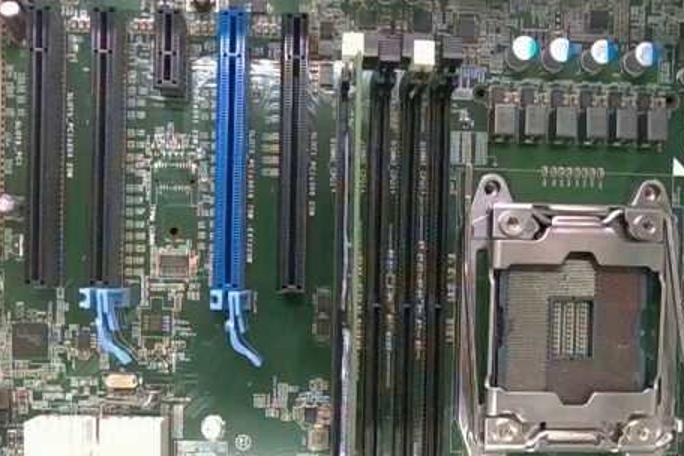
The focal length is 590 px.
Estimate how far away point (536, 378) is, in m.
0.200
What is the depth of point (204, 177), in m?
0.199
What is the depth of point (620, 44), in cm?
20.2
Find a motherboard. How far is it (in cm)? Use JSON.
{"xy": [195, 390], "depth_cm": 20.0}
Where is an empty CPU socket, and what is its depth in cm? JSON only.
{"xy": [581, 327], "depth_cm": 20.1}
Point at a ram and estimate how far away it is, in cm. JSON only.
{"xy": [353, 270], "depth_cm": 19.7}
